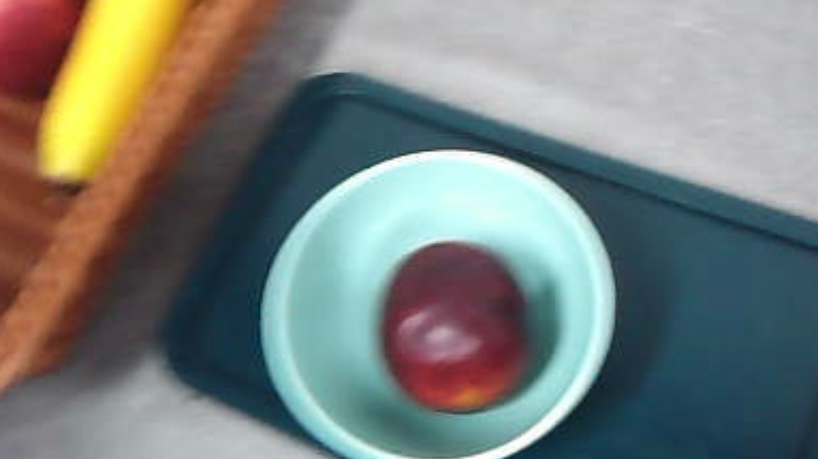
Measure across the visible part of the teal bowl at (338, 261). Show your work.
Actual size ~ 12.5 cm
Edge pixels: (261, 311), (614, 311)
Apparent size = 614 - 261 = 353 px
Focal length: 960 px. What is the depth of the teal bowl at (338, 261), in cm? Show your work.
Depth = focal length * actual size / apparent size = 960 * 12.5 / 353 = 34.0 cm
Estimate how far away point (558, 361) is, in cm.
35.2
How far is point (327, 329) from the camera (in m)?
0.37
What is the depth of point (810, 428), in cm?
35.3
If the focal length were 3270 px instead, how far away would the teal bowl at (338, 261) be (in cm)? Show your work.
Depth = focal length * actual size / apparent size = 3270 * 12.5 / 353 = 115.8 cm
